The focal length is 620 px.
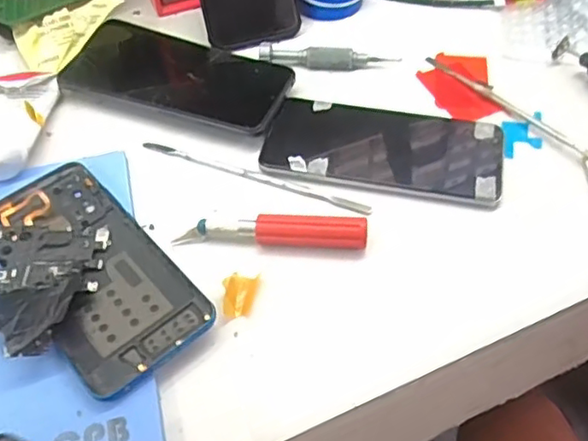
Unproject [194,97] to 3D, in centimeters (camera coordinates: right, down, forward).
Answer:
(-9.5, -11.8, 58.9)

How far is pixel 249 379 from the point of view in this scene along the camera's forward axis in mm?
324

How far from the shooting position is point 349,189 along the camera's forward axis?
40.5 centimetres

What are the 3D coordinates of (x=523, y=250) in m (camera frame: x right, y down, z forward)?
(0.140, 0.018, 0.374)

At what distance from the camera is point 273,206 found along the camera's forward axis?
0.398 m

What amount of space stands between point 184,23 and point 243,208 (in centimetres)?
23.4

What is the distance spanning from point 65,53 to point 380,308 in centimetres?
32.4

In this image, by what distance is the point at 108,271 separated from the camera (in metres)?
0.360

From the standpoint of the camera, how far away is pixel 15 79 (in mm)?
453

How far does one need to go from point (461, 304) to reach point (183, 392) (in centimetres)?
16.2

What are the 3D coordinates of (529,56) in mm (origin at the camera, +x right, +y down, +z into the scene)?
(189, -132, 495)

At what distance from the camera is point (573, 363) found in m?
0.441

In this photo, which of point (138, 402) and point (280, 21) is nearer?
point (138, 402)

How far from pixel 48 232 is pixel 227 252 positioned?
0.110 meters

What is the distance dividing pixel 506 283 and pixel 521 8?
0.941ft

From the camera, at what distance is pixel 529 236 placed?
380 millimetres

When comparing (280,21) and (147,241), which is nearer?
(147,241)

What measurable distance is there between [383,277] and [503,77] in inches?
8.53

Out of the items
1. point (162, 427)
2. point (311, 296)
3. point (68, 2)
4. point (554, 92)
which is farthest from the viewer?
point (68, 2)

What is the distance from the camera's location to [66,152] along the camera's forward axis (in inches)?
17.26

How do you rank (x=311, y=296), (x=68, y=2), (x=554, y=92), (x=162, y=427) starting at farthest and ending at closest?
(x=68, y=2)
(x=554, y=92)
(x=311, y=296)
(x=162, y=427)

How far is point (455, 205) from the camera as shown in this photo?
397mm

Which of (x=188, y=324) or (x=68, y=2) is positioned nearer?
(x=188, y=324)
